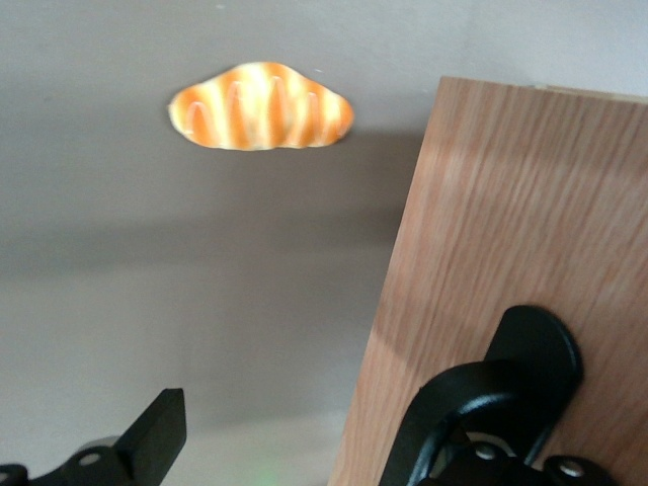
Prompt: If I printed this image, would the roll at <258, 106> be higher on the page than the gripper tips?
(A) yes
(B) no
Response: A

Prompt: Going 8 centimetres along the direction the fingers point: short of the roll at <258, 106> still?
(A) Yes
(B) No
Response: A

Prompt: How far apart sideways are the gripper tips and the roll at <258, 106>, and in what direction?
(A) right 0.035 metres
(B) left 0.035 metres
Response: B

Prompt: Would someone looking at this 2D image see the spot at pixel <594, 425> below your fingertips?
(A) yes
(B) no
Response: A

